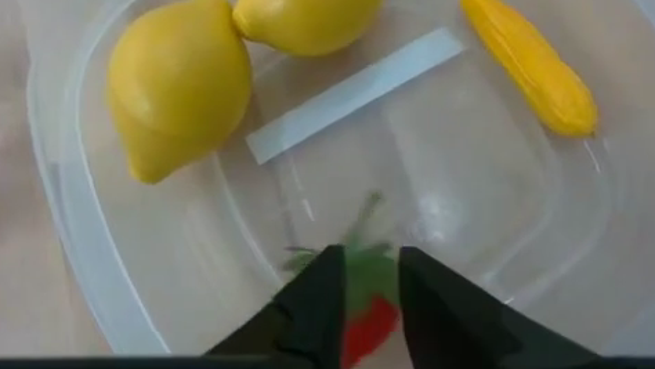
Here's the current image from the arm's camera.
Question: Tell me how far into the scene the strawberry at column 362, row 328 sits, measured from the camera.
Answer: 14.5cm.

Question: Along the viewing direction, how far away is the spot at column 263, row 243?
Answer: 16.6cm.

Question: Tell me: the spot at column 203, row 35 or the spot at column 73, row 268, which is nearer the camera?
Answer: The spot at column 203, row 35.

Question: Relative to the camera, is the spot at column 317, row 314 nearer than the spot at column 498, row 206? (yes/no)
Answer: Yes.

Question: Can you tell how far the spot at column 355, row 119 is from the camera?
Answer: 16.8cm.

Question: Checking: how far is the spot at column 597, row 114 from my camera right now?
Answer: 15.6cm.

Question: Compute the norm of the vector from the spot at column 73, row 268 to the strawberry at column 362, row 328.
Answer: 11.7cm.

